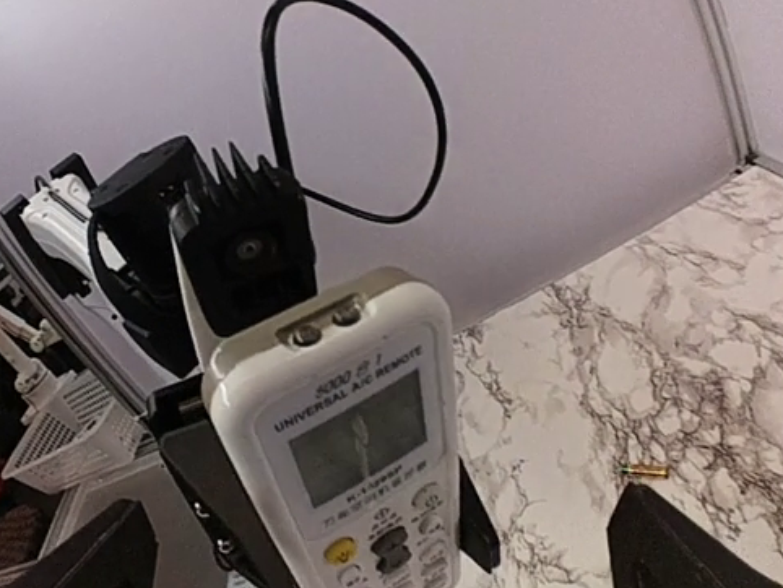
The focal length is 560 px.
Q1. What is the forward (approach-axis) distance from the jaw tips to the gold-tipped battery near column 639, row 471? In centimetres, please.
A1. Approximately 22.5 centimetres.

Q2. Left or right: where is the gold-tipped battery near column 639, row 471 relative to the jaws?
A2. Going by the photo, right.

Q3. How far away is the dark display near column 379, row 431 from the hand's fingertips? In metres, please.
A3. Something like 0.020 metres.

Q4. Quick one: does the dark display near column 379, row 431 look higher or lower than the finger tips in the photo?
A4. The dark display near column 379, row 431 is higher in the photo.

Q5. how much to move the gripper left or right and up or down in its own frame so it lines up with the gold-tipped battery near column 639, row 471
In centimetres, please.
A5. Move the gripper 22.6 centimetres right and 26.7 centimetres down.

